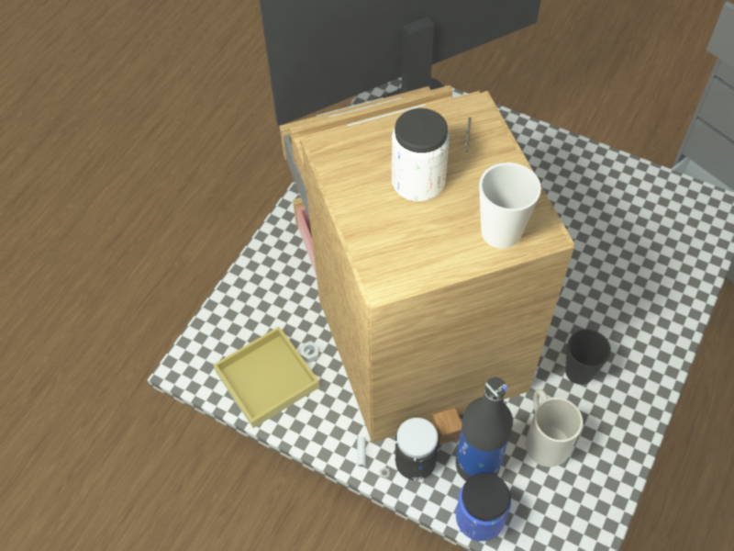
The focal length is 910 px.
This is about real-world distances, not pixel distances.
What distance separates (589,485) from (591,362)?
0.227 m

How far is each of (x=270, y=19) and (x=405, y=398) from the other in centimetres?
68.0

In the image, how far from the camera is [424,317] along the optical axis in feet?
4.148

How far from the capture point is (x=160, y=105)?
10.359 feet

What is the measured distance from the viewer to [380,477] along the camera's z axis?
1.542 m

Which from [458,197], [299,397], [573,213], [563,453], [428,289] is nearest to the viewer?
[428,289]

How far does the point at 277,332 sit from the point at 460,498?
466 millimetres

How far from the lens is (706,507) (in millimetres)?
2367

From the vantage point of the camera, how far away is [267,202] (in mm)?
2923

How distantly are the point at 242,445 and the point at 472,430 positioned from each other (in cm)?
122.8

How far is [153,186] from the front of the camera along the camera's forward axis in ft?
9.724

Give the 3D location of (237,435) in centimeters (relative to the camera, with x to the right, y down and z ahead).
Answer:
(-35.5, 43.7, 249.3)

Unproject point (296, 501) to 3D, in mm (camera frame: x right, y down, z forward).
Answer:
(-184, 592, 2391)

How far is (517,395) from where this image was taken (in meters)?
1.621

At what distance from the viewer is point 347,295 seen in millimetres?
1348

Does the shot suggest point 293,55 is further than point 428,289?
Yes
